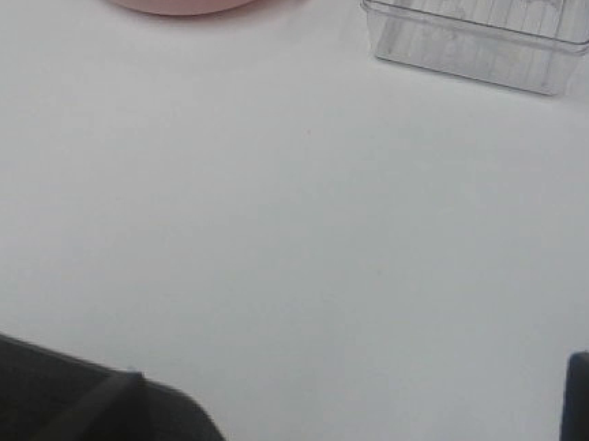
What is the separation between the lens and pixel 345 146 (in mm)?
406

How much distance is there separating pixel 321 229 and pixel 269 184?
0.142 ft

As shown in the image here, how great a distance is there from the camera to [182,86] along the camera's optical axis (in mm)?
439

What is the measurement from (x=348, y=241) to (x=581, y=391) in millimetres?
268

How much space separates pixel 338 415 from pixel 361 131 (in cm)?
17.0

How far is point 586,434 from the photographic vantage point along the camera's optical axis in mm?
106

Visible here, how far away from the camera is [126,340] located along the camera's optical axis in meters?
0.361

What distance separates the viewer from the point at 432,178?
0.389m

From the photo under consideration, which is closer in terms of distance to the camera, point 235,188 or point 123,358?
point 123,358

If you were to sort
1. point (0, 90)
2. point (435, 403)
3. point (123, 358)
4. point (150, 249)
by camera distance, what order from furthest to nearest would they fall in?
point (0, 90) → point (150, 249) → point (123, 358) → point (435, 403)

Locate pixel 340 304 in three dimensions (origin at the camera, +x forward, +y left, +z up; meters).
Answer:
(0.358, -0.024, -0.044)

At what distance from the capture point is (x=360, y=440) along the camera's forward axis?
0.323 metres

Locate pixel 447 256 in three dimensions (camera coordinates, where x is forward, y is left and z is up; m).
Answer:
(0.364, -0.083, -0.020)

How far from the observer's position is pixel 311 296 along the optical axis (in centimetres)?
36.2

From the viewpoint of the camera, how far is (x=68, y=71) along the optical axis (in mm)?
454

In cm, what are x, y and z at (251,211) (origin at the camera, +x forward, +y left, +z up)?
(39.0, 2.4, 0.5)

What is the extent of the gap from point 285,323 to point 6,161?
0.201 m

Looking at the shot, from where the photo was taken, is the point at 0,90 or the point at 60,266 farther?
the point at 0,90

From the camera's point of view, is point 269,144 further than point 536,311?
Yes

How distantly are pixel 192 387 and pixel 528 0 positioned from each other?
323mm

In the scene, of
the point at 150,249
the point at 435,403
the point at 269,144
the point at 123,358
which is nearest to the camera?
the point at 435,403

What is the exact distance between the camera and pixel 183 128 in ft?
1.390

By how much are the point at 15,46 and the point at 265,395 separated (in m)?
0.291
